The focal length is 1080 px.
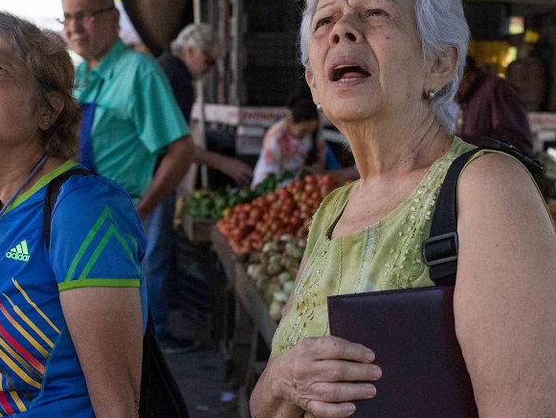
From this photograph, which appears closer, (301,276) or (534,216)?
(534,216)

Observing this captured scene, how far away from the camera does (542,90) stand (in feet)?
33.5

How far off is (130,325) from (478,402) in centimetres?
85

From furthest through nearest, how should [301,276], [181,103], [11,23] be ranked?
[181,103], [11,23], [301,276]

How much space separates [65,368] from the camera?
2.13 meters

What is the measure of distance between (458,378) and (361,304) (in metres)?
0.17

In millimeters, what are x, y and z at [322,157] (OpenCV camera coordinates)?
(355, -396, 8588)

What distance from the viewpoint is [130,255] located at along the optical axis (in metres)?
2.16

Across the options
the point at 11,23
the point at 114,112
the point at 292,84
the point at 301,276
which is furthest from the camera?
the point at 292,84

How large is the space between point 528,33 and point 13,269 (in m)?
9.13

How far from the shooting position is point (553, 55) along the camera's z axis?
34.2ft

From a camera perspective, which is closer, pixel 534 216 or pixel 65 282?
pixel 534 216

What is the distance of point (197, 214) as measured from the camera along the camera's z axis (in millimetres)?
8653

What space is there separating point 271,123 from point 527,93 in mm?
2484

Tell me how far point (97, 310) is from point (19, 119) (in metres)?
0.46

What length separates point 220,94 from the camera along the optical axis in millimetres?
11020

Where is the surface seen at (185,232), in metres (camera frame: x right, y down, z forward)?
(-0.78, 0.20, 9.13)

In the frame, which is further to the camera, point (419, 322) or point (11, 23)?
point (11, 23)

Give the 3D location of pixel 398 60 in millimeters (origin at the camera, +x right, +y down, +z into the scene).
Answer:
(189, -229, 1719)

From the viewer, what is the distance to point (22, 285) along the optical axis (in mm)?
2116

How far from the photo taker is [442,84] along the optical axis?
1.78 m

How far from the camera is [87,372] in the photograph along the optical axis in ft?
6.85

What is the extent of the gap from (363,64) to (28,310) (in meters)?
0.85
